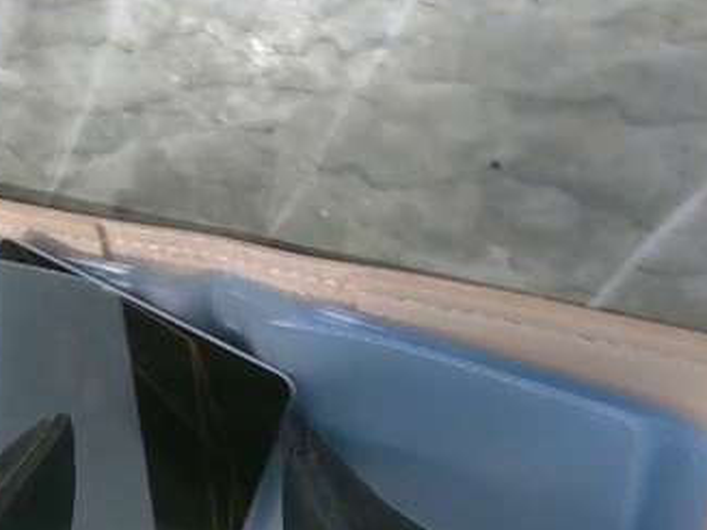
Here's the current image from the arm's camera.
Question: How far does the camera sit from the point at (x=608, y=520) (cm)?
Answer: Approx. 12.9 centimeters

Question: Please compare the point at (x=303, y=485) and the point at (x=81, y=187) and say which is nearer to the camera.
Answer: The point at (x=303, y=485)

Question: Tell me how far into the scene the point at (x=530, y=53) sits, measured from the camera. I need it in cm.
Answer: Approx. 11.1 centimeters

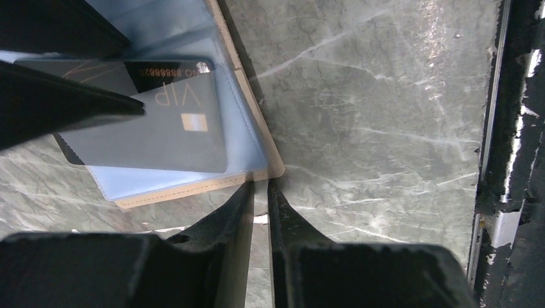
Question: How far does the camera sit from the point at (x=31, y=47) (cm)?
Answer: Approx. 9.2 centimeters

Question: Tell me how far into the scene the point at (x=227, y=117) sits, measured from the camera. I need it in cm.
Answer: Approx. 12.5 centimeters

